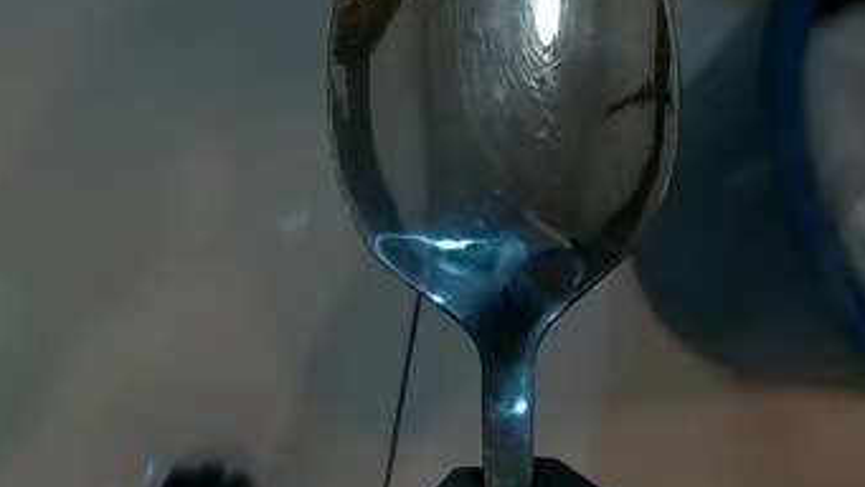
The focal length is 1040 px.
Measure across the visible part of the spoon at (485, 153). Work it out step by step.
Physical span ~ 4.0 cm
Edges: (333, 153), (673, 153)
Span in pixels = 673 - 333 = 340 px
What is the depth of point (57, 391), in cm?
64.7
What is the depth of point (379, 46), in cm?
11.5
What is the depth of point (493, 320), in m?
0.117
